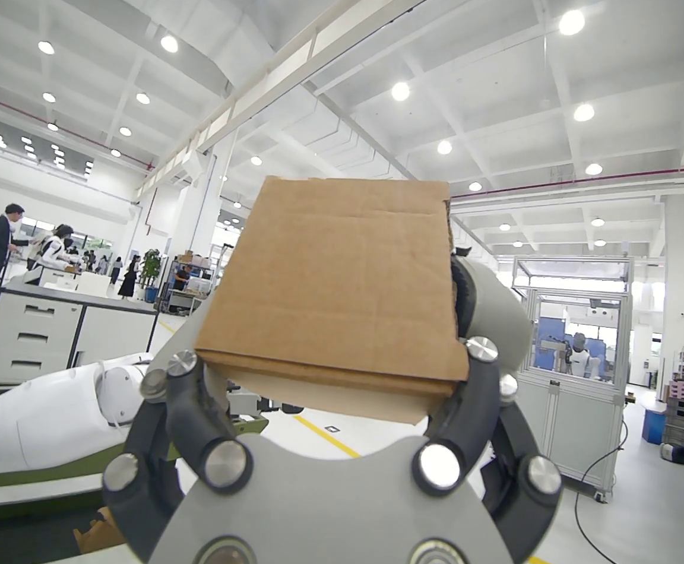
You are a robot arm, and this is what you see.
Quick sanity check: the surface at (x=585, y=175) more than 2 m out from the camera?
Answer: Yep.
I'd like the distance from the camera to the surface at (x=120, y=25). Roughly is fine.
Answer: 3.4 m.
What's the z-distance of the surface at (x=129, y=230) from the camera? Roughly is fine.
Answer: 6.2 m.
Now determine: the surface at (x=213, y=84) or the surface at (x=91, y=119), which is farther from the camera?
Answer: The surface at (x=91, y=119).
